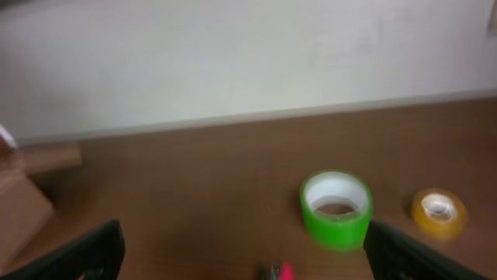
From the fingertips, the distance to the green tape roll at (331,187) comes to 12.3 inches.
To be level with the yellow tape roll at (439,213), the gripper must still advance 7.0 inches.
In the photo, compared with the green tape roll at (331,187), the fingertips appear lower.
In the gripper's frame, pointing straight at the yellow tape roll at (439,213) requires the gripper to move down.
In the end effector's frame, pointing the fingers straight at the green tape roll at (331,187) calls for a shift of 5.0 inches to the right and 5.9 inches down.
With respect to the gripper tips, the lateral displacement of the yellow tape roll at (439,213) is 9.6 inches to the right.
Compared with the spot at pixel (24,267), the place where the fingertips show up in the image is higher.
